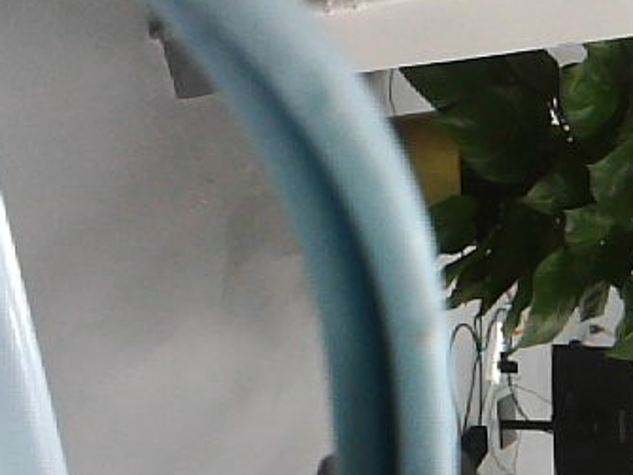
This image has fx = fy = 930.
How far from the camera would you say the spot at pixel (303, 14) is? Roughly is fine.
around 7 cm
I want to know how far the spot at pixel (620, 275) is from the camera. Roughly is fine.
around 180 cm
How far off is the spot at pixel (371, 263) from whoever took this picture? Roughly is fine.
around 8 cm
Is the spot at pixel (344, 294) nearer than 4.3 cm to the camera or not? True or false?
false
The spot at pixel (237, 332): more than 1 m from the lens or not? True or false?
true
